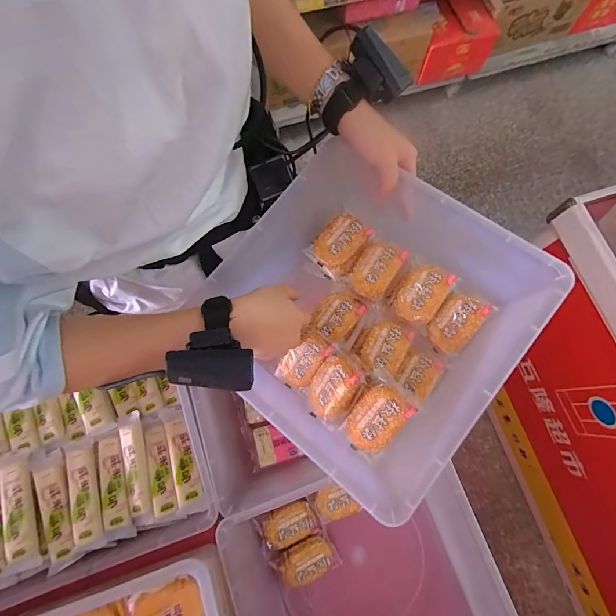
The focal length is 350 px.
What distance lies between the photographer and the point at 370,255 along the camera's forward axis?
46.7 cm

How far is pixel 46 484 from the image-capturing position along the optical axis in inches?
17.17

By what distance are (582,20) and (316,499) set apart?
225.6cm

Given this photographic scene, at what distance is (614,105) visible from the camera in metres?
1.712

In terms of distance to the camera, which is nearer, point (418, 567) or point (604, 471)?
point (418, 567)

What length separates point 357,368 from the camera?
404 millimetres

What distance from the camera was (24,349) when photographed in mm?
270

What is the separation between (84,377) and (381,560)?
0.492 metres

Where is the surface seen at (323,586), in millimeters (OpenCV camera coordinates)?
(23, 403, 504)

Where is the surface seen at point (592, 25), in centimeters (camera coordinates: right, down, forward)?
(129.8, -129.0, 159.2)

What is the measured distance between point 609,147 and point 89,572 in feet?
7.640

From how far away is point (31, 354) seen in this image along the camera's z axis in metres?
0.275

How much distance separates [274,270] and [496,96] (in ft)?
6.161

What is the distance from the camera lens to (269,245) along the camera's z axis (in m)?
0.473

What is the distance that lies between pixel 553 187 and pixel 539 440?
1170mm

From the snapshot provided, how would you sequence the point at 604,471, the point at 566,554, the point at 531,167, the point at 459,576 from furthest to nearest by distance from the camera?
the point at 531,167 > the point at 566,554 > the point at 604,471 > the point at 459,576

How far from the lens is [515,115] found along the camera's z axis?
66.87 inches

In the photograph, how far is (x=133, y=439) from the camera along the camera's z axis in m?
0.454

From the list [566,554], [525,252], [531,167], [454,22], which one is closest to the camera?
[525,252]

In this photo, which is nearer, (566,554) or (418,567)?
(418,567)

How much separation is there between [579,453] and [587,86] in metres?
1.873

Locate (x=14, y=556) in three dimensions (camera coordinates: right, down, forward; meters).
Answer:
(-0.335, 0.284, 0.399)
